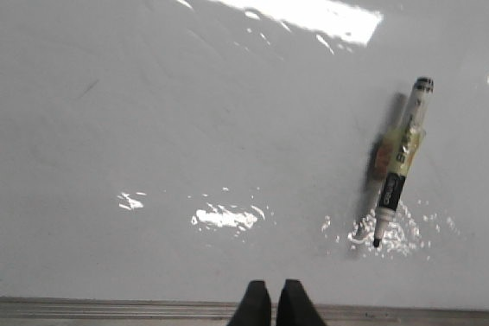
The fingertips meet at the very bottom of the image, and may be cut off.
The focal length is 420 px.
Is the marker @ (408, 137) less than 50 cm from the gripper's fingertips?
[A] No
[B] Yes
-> B
